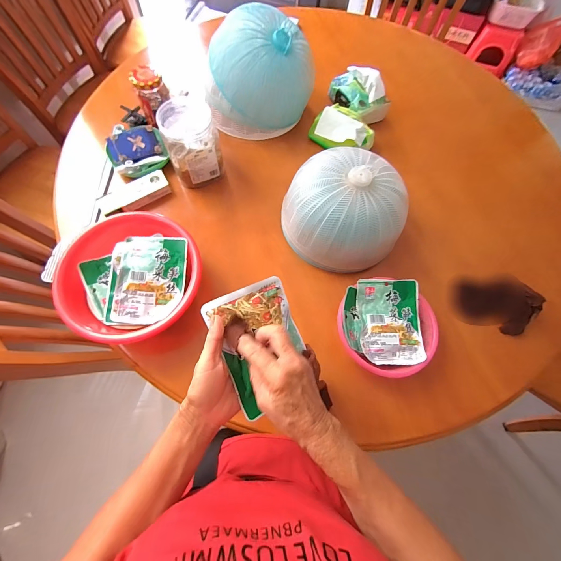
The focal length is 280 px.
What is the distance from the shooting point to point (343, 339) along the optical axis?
478 millimetres

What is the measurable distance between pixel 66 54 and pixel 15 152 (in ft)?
1.452

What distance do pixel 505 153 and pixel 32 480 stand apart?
6.263ft

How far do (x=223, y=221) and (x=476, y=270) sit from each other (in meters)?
0.531

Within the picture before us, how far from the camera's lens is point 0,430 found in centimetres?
105.4

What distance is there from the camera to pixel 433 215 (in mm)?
645

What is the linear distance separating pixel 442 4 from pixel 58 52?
1.520m

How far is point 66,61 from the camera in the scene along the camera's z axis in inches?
43.40

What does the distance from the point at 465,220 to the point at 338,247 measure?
0.346 m

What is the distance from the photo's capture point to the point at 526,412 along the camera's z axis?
1.120 metres

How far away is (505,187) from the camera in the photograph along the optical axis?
659 mm

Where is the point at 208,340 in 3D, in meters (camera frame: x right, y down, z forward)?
(-0.082, 0.068, 0.323)

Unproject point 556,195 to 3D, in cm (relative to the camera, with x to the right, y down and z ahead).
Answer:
(63.6, -19.7, 65.5)

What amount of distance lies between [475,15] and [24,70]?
2.412 meters

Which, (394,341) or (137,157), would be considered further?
(137,157)

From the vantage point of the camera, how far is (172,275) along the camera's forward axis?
49.2 cm

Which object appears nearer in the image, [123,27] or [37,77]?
[37,77]

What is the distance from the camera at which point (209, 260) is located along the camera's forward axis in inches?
22.60

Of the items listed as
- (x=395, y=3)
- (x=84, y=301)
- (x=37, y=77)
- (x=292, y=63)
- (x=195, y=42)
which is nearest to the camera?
(x=84, y=301)

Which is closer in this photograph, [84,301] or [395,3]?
[84,301]

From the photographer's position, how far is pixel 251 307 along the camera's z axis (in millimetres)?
363

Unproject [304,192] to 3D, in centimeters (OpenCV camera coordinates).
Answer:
(4.3, -16.0, 51.6)

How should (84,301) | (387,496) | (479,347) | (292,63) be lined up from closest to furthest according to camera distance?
(387,496) < (84,301) < (479,347) < (292,63)
